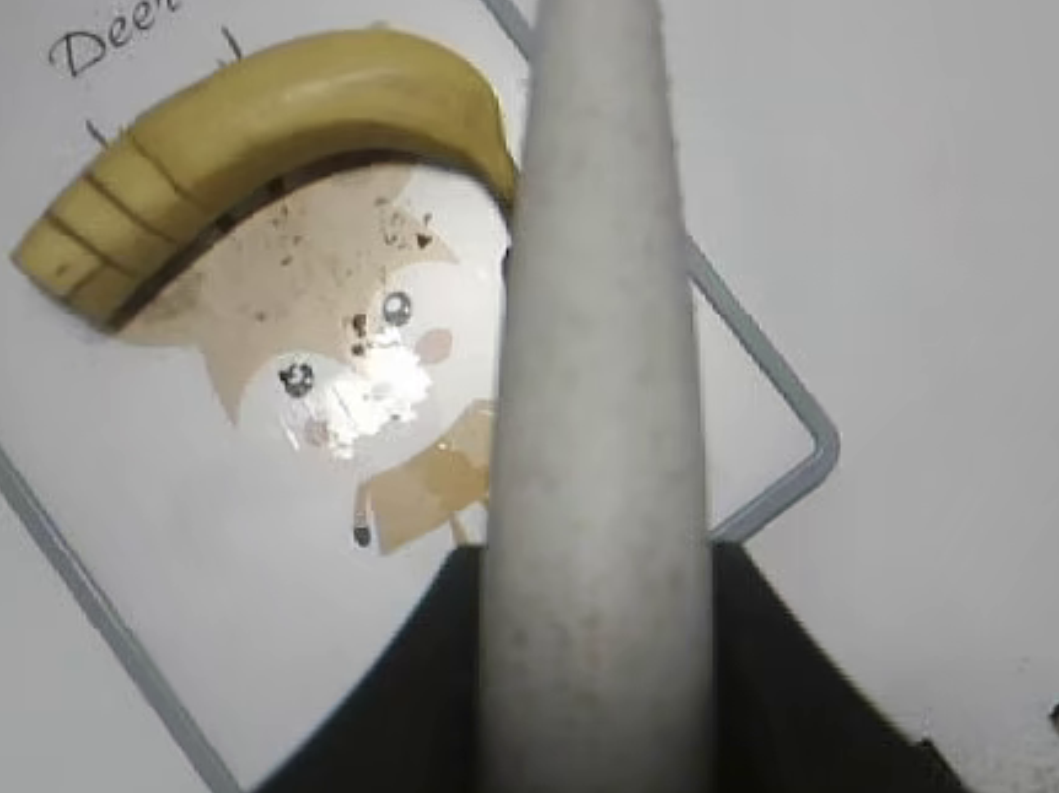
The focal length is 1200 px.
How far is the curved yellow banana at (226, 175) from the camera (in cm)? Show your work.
Real span ~ 15.0 cm
Opposite edges: (24, 236), (495, 95)
Apparent span = sqrt((495 - 24)**2 + (236 - 95)**2) = 492 px
Distance = focal length * real span / apparent span = 1200 * 15.0 / 492 = 36.6 cm
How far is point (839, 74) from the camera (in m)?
0.404
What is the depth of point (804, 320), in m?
0.398
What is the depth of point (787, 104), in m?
0.404
